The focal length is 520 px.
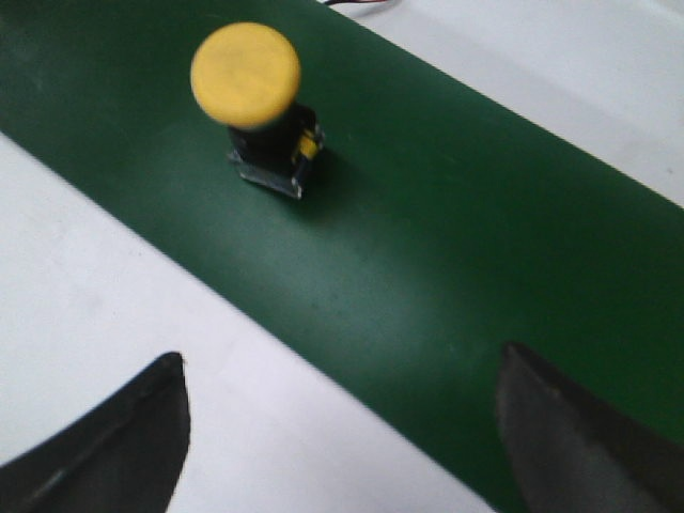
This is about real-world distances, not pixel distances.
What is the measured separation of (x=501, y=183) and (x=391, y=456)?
151mm

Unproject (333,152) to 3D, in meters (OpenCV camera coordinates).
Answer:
(-0.002, -0.044, 0.250)

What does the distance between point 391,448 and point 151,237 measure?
0.163 meters

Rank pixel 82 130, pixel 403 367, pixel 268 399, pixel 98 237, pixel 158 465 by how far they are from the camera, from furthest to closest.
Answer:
pixel 98 237
pixel 268 399
pixel 82 130
pixel 403 367
pixel 158 465

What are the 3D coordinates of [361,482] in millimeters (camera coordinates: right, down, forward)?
(12, 124, 275)

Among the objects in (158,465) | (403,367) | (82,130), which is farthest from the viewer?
(82,130)

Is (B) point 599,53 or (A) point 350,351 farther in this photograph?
(B) point 599,53

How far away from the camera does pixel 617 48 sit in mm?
335

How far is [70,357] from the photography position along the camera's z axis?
0.302 meters

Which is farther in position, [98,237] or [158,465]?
[98,237]

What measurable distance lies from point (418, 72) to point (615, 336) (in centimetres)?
14.8

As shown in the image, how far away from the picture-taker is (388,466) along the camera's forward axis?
27.6cm

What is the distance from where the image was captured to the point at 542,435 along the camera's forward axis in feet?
0.311

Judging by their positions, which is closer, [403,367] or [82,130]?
[403,367]

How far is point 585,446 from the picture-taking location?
0.264 feet

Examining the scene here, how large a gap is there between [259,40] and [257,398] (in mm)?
189

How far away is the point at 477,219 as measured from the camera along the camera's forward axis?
236mm

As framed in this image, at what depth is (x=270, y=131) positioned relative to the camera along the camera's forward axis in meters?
0.199

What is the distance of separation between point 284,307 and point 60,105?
0.161 metres

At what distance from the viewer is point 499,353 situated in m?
0.221

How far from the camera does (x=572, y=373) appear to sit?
0.217 meters

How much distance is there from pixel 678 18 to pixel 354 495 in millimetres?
351

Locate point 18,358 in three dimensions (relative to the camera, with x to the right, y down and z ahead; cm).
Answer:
(-18.4, 6.6, 30.6)
